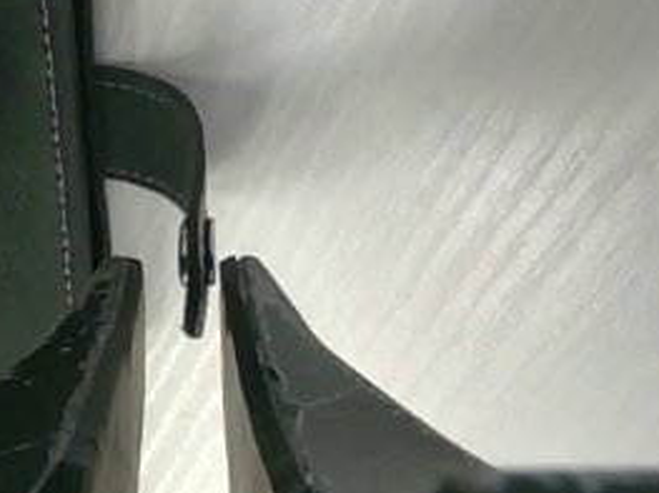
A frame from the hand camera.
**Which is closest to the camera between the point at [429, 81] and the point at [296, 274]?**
the point at [429, 81]

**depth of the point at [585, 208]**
about 17 centimeters

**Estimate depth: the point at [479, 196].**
about 17 centimeters

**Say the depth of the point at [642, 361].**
about 18 centimeters

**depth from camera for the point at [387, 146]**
about 17 centimeters

